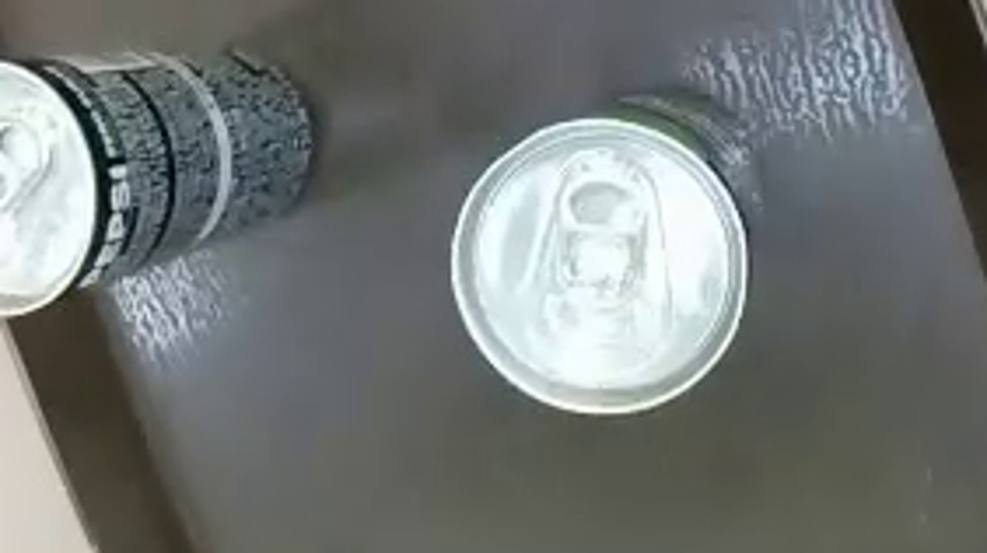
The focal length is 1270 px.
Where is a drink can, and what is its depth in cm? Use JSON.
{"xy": [603, 232], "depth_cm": 21.7}
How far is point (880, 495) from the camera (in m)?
0.337
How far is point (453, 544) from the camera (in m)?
0.361
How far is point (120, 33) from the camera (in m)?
0.352
